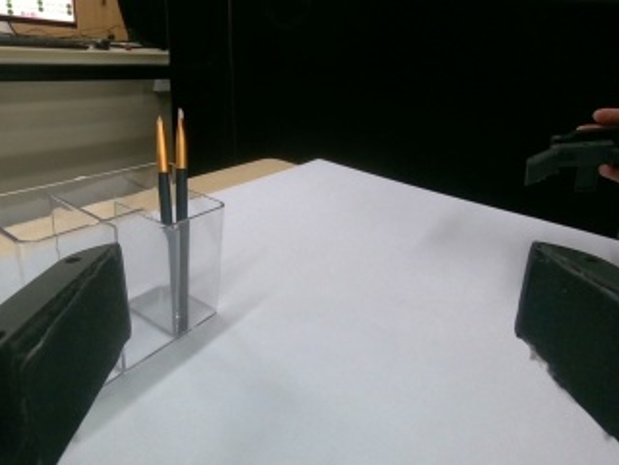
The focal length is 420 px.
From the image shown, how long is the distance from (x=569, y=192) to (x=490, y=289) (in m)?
0.87

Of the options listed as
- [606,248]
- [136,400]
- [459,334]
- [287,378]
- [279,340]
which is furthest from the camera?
[606,248]

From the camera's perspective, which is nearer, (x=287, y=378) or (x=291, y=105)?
(x=287, y=378)

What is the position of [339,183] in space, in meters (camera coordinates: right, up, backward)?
(0.043, 0.073, -0.623)

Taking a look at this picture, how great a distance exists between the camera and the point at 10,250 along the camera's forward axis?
16.8cm

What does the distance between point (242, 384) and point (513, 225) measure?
437 mm

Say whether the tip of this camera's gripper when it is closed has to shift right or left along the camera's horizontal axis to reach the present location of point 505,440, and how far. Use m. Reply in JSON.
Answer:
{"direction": "right", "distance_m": 0.108}

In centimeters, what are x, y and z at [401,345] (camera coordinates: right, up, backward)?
(6.4, -8.0, -30.2)

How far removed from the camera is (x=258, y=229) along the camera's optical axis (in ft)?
1.45

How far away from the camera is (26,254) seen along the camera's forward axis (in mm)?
166

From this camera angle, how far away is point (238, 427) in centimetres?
21.9

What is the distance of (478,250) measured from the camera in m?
0.47

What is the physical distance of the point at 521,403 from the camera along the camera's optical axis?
268mm

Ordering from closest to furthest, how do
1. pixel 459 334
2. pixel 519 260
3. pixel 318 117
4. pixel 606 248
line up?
pixel 459 334
pixel 519 260
pixel 606 248
pixel 318 117

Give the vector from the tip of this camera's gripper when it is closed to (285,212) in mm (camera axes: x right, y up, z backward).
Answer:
(-31, 31, -381)

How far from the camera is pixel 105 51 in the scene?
56.11 inches

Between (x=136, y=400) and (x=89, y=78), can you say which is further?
(x=89, y=78)

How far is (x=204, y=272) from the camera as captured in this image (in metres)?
0.27

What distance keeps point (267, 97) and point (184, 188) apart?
1.40 metres

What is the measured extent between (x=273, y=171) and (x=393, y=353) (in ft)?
1.54

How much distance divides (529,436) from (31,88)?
158.6cm

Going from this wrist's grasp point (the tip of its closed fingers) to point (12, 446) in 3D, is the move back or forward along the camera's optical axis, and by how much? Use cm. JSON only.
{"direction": "back", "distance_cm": 5.8}

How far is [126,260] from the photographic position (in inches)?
8.31

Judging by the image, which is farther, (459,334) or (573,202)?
(573,202)

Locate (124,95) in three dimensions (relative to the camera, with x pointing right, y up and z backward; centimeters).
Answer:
(-73.3, 54.1, -160.8)

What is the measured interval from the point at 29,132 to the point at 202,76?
23.96 inches

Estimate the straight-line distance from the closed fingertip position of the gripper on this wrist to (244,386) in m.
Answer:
0.16
